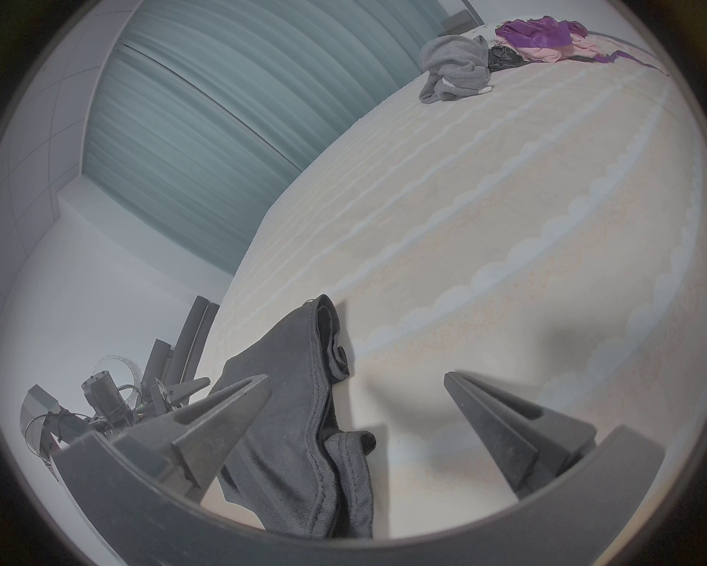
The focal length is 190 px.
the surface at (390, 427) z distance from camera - 98 mm
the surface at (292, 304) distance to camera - 260 mm
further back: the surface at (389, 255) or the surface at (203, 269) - the surface at (203, 269)
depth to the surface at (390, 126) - 398 mm
